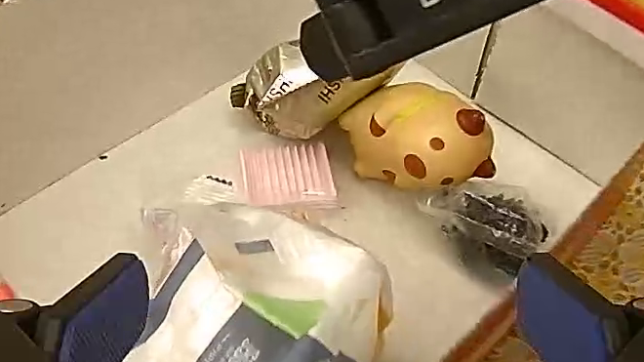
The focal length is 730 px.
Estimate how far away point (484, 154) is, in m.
0.314
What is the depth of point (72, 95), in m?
0.322
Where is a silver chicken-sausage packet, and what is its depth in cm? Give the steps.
Pixel: (284, 95)
Opposite edges: (284, 43), (337, 115)
Size in pixels = √((337 - 284)² + (115 - 43)²) = 89 px
Real size ≈ 4.2 cm
Depth = focal length × real size / size in pixels = 730 × 4.2 / 89 = 34.4 cm
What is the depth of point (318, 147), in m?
0.370
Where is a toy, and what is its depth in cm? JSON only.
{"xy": [415, 134], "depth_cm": 31.7}
